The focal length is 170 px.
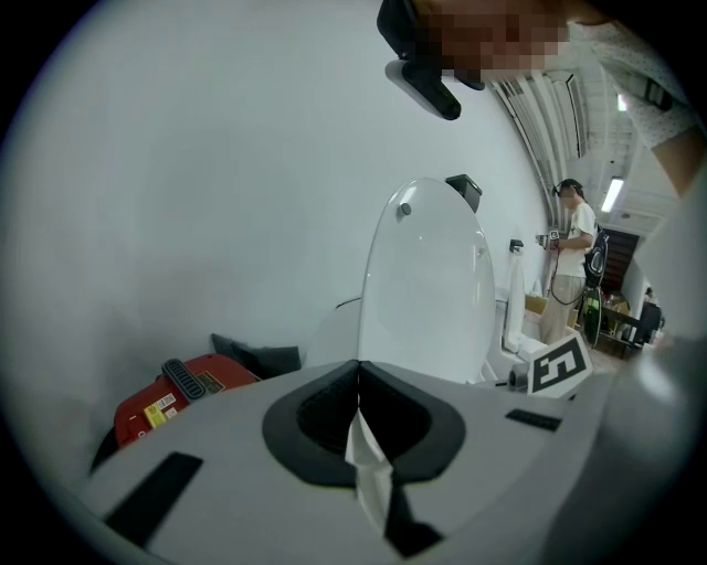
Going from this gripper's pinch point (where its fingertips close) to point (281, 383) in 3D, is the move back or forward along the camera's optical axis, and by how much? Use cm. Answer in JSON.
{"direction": "back", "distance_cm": 3.7}

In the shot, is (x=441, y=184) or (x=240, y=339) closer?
(x=441, y=184)

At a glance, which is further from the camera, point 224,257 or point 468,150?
point 468,150

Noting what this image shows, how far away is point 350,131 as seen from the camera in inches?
16.66

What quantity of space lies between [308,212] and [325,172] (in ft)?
0.428

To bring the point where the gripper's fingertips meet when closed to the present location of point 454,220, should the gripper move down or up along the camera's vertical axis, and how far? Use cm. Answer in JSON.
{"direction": "up", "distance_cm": 16.3}

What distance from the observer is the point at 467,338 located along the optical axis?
287 millimetres

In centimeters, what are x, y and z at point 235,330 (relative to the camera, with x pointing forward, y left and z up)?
(41.3, 34.5, -14.0)

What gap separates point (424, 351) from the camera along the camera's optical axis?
0.211 metres

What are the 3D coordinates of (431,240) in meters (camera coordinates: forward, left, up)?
(0.220, -0.107, 0.060)

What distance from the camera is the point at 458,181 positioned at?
594 millimetres

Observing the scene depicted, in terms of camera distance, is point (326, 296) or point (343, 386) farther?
point (326, 296)

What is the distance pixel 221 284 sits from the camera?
37.9cm

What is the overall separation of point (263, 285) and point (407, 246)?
0.402 m

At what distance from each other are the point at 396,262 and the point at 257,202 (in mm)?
407

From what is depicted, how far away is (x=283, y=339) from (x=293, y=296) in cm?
14.4

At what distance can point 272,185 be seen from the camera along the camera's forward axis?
38.3 cm

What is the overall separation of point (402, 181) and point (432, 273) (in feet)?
1.616

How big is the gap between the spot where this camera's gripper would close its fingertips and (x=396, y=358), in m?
0.083

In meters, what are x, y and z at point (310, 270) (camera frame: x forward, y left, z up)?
(0.485, 0.132, 0.034)

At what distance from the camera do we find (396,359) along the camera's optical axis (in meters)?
0.176

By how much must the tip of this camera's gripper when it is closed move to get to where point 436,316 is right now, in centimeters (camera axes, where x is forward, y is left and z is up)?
(11.6, -11.0, 0.4)

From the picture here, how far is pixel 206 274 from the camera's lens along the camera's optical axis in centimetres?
35.5

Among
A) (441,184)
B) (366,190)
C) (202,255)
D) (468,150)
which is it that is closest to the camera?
(441,184)

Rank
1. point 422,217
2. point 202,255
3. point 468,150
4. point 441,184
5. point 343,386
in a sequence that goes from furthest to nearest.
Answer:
point 468,150 → point 202,255 → point 441,184 → point 422,217 → point 343,386

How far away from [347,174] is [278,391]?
55.0 cm

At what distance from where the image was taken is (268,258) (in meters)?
0.425
